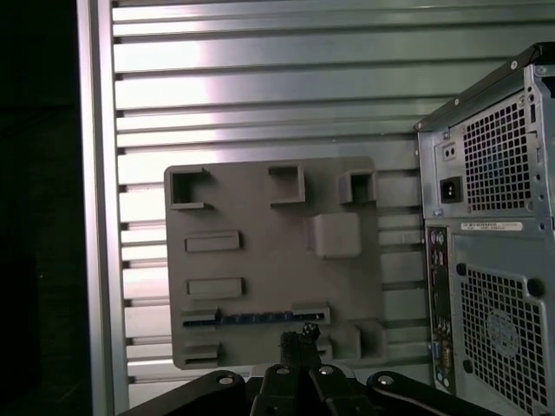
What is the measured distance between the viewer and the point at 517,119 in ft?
0.77

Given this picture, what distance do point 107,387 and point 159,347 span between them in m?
0.07

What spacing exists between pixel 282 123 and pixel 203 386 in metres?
0.30

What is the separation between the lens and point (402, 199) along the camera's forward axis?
365 mm

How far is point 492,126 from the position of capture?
26.5 cm

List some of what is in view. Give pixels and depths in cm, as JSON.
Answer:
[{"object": "grey moulded tray", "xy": [261, 259], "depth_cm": 35.2}]

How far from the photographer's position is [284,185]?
0.35 metres

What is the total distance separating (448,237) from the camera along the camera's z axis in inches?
12.07

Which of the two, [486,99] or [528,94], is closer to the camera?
[528,94]

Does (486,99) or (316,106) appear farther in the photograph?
(316,106)

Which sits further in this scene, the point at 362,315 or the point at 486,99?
the point at 362,315

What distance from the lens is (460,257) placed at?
291 mm

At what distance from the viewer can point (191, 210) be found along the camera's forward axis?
0.35 m

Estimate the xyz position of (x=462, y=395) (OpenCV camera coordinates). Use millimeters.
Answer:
(163, 162, 298)

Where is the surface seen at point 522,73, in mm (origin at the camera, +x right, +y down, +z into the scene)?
(154, -87, 213)

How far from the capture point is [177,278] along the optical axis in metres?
0.35

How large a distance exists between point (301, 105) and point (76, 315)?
1.16 m

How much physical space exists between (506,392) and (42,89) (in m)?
1.43
